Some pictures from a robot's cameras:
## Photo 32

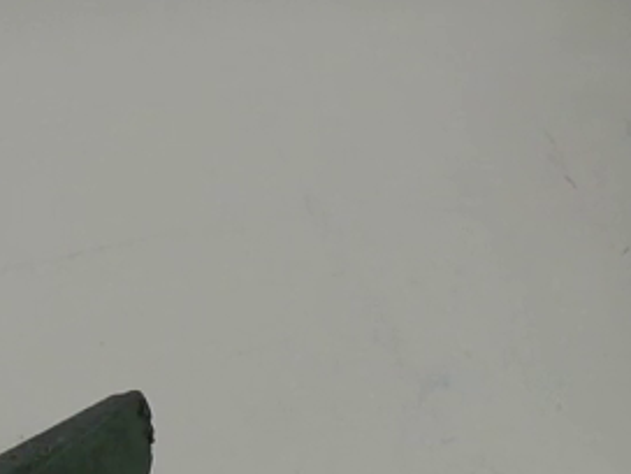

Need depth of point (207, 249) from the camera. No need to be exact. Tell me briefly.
I'd estimate 21 in.
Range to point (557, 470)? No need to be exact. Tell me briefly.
Maybe 20 in.
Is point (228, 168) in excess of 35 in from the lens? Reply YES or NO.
NO.
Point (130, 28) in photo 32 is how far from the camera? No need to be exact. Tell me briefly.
I'd say 25 in.
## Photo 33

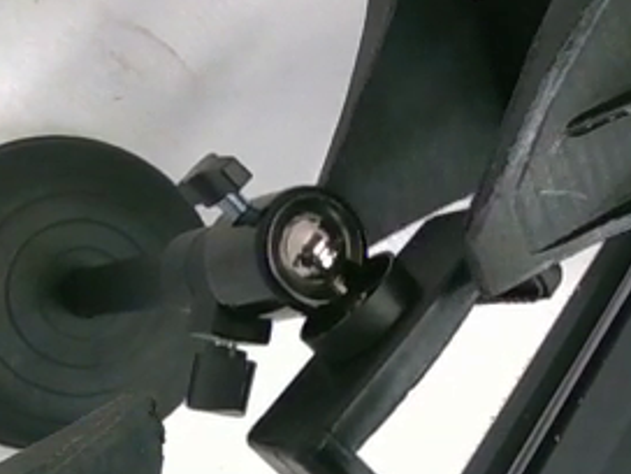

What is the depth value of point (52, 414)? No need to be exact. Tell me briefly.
I'd estimate 13 in.
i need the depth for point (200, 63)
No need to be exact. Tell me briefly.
I'd say 15 in.
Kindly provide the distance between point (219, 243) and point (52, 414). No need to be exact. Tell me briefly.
That's roughly 6 in.
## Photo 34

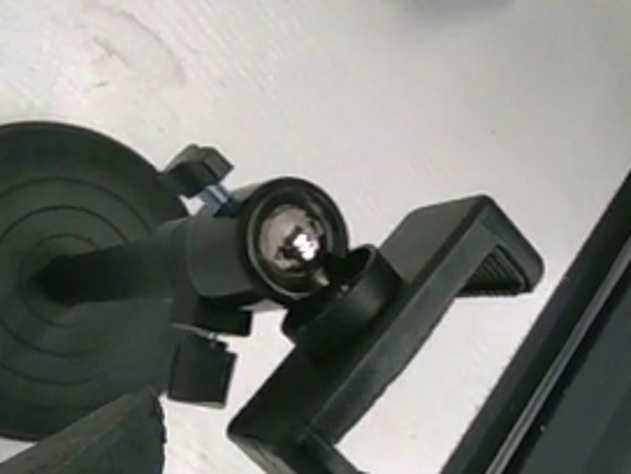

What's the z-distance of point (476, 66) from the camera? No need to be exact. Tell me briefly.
About 18 in from the camera.
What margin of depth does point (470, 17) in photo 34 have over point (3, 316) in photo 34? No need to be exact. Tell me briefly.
Looks like 5 in.
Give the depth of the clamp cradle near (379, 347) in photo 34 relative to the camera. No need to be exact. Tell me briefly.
The camera is 7 in from the clamp cradle near (379, 347) in photo 34.
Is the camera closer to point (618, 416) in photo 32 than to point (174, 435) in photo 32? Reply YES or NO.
NO.
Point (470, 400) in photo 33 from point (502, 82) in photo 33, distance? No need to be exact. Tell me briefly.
Roughly 8 in.
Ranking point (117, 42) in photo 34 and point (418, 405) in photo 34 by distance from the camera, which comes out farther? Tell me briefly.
It's point (418, 405) in photo 34.
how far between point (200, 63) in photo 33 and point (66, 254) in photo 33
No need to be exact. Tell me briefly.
That's roughly 4 in.
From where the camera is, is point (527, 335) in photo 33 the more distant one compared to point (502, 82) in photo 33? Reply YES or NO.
YES.
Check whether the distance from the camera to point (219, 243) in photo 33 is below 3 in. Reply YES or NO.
NO.
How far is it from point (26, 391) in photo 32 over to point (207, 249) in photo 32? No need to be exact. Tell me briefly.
Estimated: 5 in.
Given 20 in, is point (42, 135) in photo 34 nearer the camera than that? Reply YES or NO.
YES.
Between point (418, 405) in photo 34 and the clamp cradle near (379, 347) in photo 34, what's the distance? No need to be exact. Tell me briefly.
About 10 in apart.
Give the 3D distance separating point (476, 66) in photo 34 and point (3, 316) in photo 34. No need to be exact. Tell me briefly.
roughly 10 in
